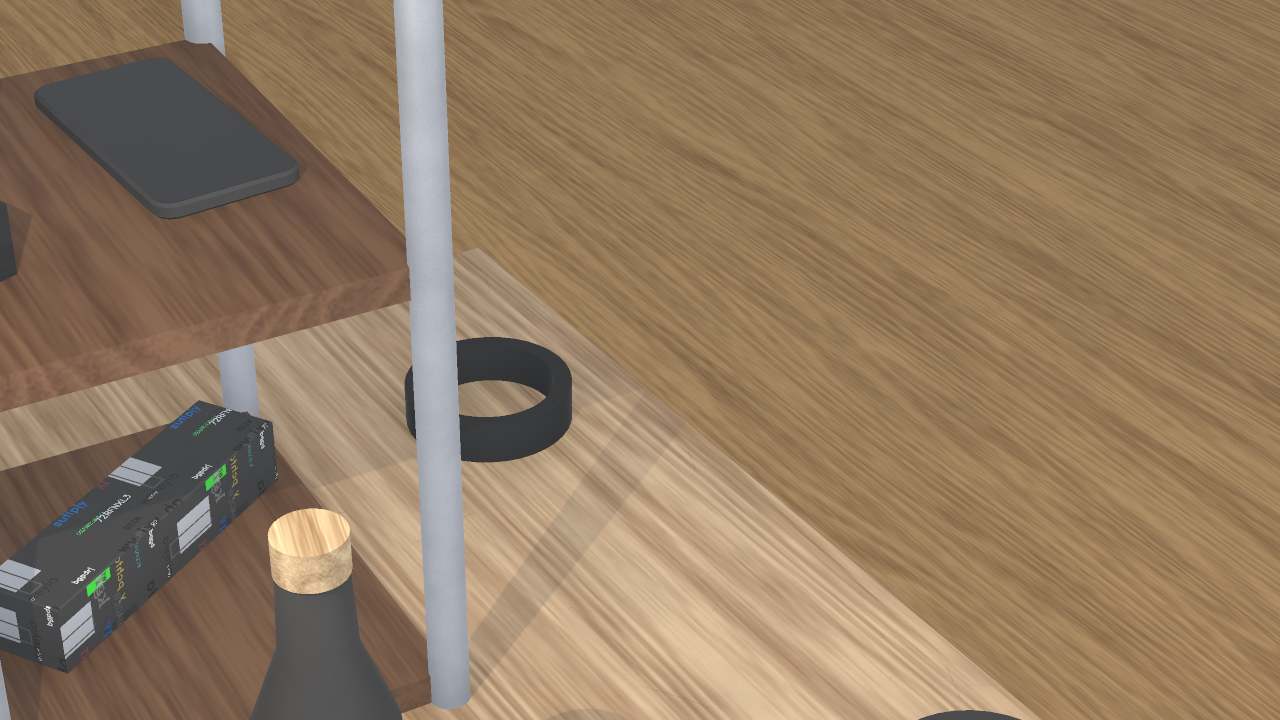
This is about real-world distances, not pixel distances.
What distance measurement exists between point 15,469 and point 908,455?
137.1cm

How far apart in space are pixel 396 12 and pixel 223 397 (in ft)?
1.425

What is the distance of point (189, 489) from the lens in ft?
3.827

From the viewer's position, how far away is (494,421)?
127.9 cm

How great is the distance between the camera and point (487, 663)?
113.8 centimetres

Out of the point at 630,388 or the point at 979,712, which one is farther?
the point at 630,388

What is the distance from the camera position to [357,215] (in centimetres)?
102.2

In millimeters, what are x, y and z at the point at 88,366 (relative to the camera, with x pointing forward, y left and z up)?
(926, 223, -3)

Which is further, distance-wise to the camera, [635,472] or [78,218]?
[635,472]

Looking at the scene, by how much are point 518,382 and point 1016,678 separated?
94.7cm

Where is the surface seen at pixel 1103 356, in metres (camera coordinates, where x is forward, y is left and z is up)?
(2.640, -0.535, 0.004)

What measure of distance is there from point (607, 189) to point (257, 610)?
6.138 ft

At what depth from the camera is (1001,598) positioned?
2255 millimetres

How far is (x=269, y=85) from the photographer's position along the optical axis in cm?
323.6

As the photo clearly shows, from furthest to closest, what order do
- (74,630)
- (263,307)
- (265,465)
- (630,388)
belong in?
(630,388), (265,465), (74,630), (263,307)

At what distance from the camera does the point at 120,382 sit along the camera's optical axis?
1354 mm

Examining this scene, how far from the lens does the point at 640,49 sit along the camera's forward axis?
3.350m
